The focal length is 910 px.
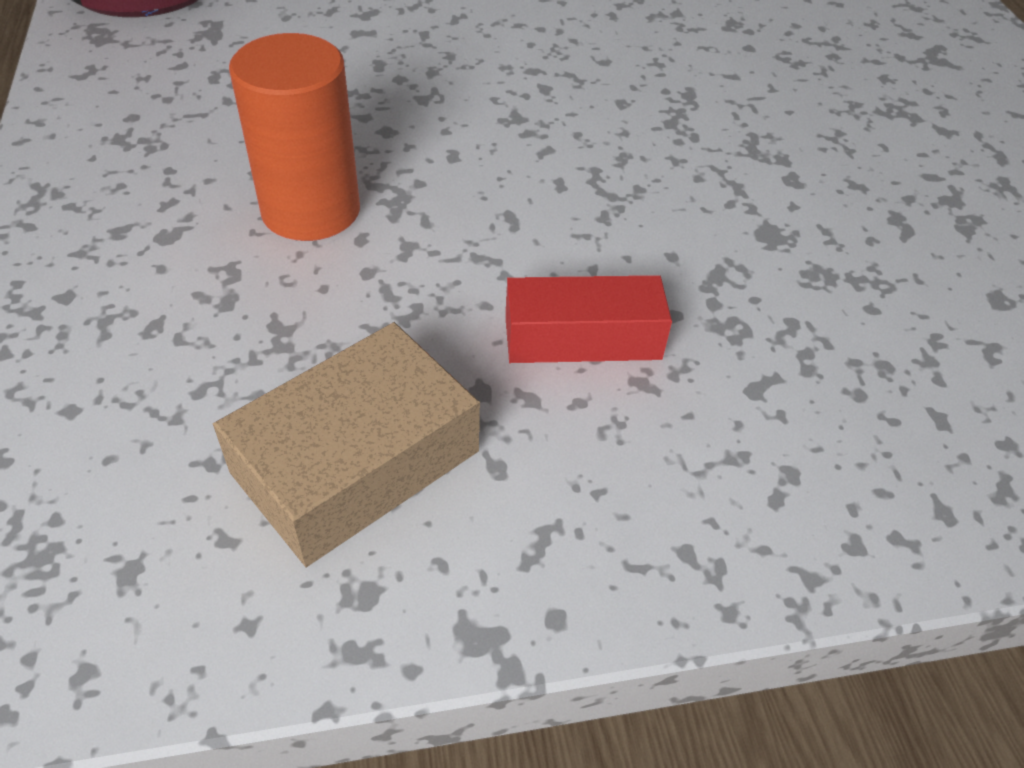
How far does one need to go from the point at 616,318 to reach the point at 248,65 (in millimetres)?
150

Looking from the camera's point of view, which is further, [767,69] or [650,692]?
[767,69]

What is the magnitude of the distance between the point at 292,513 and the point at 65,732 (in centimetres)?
7.6

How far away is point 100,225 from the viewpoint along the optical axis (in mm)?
347

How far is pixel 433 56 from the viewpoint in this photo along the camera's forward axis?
43.4 cm

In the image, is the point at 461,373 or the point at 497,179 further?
the point at 497,179

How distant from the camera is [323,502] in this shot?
0.24 meters

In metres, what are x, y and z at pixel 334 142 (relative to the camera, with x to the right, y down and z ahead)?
(-0.063, -0.085, 0.319)

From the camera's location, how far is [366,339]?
279 mm

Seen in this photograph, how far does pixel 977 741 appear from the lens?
92.1 cm

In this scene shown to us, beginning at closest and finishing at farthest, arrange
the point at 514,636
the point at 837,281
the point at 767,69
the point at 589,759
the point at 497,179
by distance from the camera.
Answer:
the point at 514,636 → the point at 837,281 → the point at 497,179 → the point at 767,69 → the point at 589,759

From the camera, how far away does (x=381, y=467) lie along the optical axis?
0.822 feet

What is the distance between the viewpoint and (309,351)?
1.016 ft

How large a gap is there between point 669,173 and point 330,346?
0.17m

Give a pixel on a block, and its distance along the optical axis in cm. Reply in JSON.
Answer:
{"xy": [586, 318], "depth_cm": 29.7}

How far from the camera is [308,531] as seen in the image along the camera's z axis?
9.65 inches

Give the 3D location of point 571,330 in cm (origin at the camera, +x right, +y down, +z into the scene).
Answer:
(2.0, -1.8, 29.9)

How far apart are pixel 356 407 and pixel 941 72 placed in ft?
1.15
